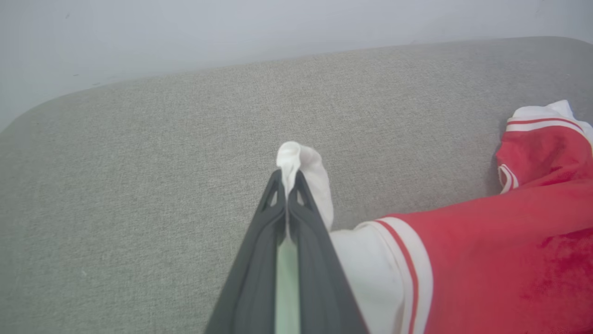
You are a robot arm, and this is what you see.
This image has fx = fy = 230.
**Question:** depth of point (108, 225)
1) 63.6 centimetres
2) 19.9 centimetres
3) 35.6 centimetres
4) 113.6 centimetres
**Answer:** 2) 19.9 centimetres

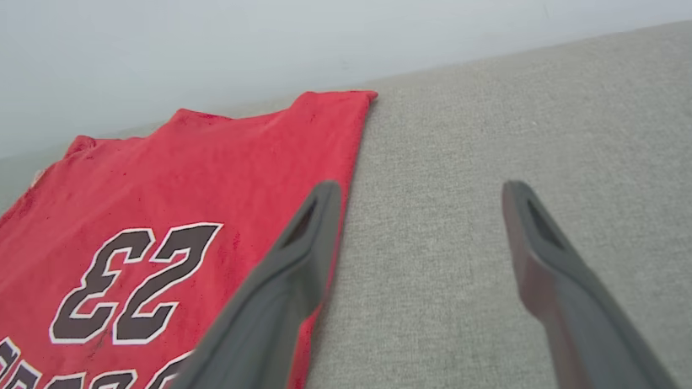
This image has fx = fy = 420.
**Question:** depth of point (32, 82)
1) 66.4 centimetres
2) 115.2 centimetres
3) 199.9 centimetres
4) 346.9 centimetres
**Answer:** 1) 66.4 centimetres

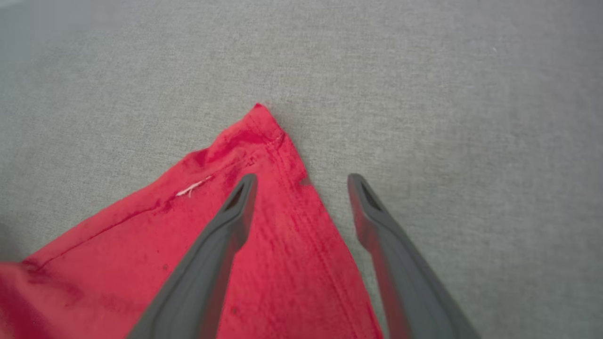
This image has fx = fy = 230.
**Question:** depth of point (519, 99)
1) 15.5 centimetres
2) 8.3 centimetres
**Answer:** 1) 15.5 centimetres

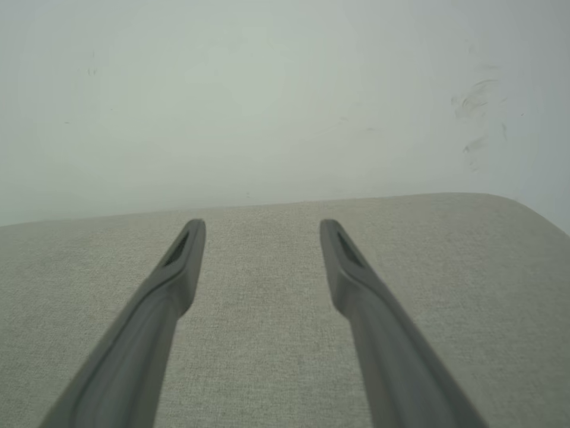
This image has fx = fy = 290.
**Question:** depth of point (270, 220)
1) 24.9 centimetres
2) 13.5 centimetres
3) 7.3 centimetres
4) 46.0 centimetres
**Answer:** 4) 46.0 centimetres

